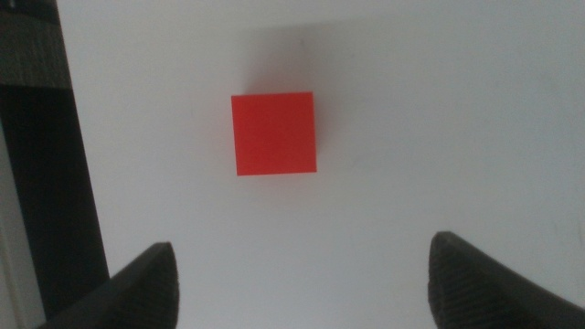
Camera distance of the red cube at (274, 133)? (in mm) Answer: 245 millimetres
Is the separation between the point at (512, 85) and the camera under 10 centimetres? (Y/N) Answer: N
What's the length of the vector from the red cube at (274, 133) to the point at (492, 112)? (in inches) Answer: 6.2 inches
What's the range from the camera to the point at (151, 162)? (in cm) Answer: 29.8 centimetres
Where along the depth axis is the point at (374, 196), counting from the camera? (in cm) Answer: 29.7 centimetres
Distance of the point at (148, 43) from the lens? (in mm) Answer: 290 millimetres
